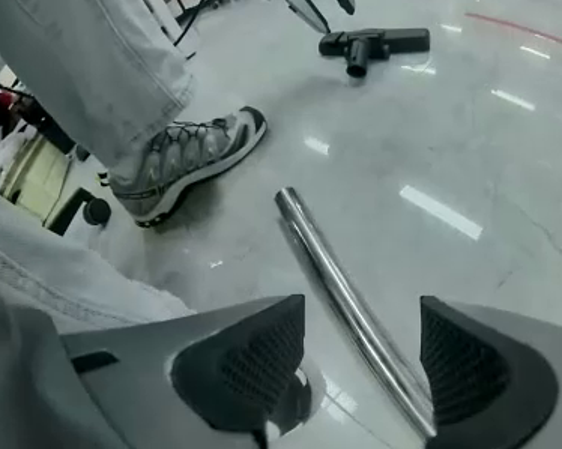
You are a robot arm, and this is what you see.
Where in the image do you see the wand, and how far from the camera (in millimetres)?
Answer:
(x=335, y=283), 237 millimetres
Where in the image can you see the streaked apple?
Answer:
The camera can't see the streaked apple from here.
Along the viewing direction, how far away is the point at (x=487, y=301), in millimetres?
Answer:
155 millimetres
